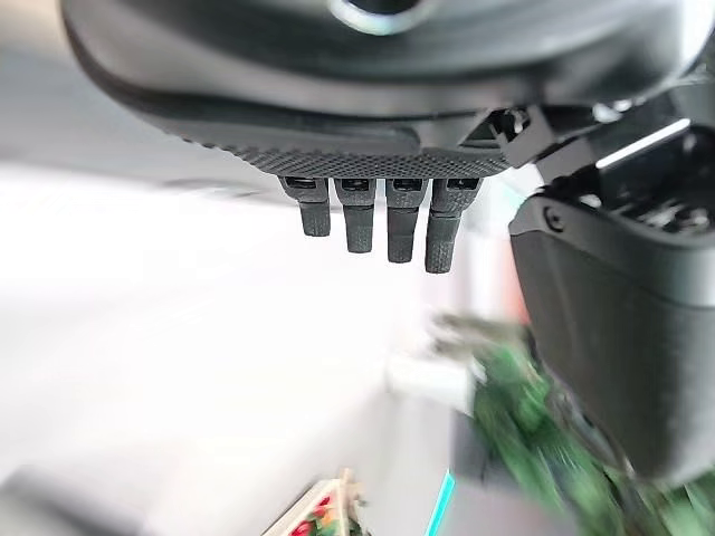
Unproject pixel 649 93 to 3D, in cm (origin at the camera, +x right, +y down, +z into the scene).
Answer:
(3.6, -2.5, 4.5)

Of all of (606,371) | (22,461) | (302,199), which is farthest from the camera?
(22,461)

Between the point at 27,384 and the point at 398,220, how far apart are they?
26.92 inches

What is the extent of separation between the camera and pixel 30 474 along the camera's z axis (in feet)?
1.70

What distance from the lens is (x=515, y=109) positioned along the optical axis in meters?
0.05

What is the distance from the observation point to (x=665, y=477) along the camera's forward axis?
65mm

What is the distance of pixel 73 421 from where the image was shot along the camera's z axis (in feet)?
1.87

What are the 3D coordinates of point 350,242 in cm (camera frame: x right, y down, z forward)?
(-1.2, -1.8, 16.7)

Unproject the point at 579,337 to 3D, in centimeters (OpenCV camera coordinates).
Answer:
(4.3, 1.2, 7.1)

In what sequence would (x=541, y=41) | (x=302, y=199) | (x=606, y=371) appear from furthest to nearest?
1. (x=302, y=199)
2. (x=606, y=371)
3. (x=541, y=41)

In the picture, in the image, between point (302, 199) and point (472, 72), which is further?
point (302, 199)

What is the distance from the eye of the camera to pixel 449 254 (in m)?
0.17

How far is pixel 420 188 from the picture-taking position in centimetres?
12.0

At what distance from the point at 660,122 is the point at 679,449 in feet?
0.18

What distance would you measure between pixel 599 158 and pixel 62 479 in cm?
83.5

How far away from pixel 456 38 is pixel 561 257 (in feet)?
0.15

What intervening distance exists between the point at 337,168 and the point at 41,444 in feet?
2.46

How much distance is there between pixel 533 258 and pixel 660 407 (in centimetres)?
3.5

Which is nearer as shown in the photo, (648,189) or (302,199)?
(648,189)

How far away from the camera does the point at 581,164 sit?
0.06m

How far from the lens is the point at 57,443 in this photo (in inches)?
21.72

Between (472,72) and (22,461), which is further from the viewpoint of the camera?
(22,461)

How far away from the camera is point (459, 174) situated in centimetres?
8.1
